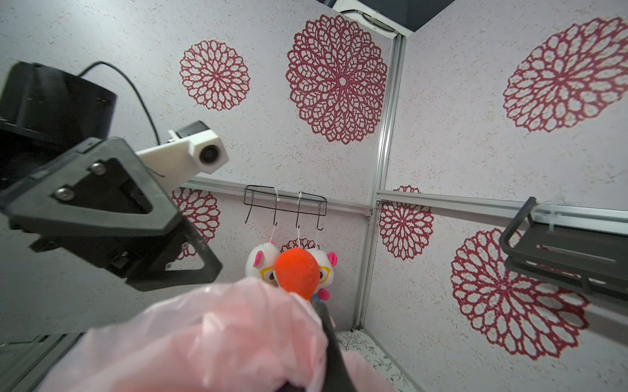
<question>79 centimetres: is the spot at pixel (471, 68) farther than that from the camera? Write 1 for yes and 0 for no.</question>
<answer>0</answer>
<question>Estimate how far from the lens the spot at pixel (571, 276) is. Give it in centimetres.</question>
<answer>It's 28.2 centimetres away.</answer>
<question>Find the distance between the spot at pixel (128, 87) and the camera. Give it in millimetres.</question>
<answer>Looks like 513 millimetres.</answer>
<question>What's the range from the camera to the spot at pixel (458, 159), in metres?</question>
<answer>The camera is 0.525 metres from the spot at pixel (458, 159).</answer>
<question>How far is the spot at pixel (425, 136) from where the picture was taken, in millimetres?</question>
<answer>Looks like 620 millimetres.</answer>
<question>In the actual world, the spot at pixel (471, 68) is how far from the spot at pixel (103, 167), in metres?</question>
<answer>About 0.692 metres.</answer>
